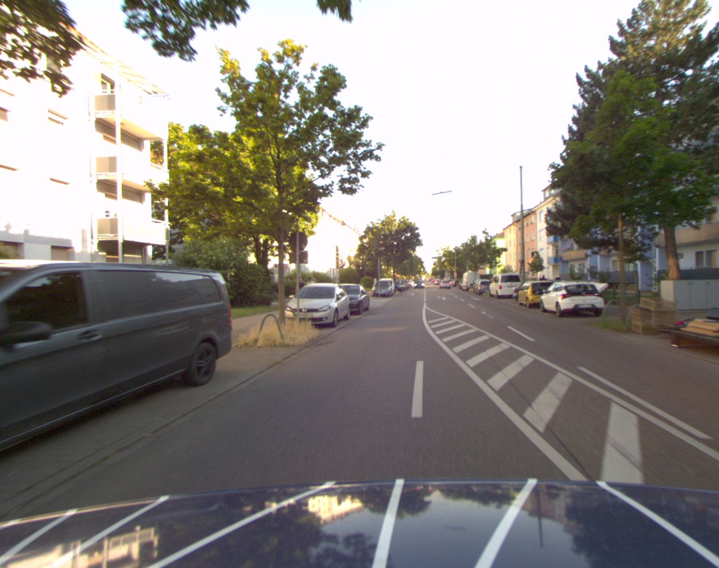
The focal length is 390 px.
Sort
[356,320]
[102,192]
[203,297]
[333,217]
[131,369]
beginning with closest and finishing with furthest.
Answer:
[131,369], [203,297], [356,320], [102,192], [333,217]

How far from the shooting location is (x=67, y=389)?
13.6ft

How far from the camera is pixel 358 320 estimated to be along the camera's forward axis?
16850 millimetres

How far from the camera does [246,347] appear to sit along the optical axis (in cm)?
1007

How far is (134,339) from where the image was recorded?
498cm

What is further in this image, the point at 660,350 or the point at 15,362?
the point at 660,350

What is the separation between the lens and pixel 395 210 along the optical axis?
4347cm

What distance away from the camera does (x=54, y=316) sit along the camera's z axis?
4.57 m

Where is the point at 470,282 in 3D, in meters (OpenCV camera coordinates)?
(15.19, -0.19, 51.22)

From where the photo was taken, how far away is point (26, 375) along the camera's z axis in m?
3.74

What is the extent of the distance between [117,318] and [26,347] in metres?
1.21

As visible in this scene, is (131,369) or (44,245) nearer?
(131,369)

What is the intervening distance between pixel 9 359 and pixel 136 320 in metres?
1.64

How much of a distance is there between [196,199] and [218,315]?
11.8 feet

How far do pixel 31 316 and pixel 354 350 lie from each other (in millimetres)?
6130

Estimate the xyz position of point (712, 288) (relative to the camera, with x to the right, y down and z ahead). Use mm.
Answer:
(14578, 170, 14611)

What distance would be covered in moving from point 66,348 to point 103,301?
0.67 m

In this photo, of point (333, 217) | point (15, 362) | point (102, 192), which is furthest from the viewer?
point (333, 217)

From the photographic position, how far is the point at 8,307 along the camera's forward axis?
382 cm

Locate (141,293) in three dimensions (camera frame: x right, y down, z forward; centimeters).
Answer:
(-269, 12, 526)

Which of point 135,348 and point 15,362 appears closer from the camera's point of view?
point 15,362

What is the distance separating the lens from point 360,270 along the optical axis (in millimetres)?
70228

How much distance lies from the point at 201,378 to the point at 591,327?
12222mm
